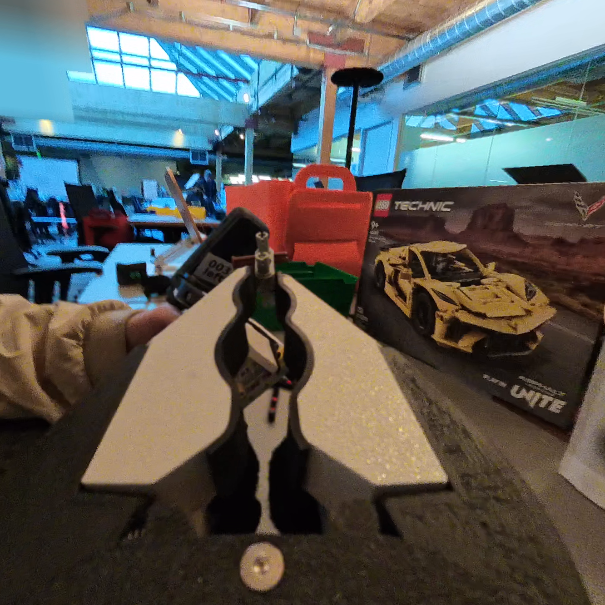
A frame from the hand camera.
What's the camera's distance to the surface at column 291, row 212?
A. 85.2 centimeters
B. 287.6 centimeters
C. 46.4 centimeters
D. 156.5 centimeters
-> A
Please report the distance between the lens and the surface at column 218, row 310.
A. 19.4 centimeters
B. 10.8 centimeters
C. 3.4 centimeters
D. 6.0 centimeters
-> B
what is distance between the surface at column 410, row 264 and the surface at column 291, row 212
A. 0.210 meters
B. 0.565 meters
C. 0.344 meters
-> C
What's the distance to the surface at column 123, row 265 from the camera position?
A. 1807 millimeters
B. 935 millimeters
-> B
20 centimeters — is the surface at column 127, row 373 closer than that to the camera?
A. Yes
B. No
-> A
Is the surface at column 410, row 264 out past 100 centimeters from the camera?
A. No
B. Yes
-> A
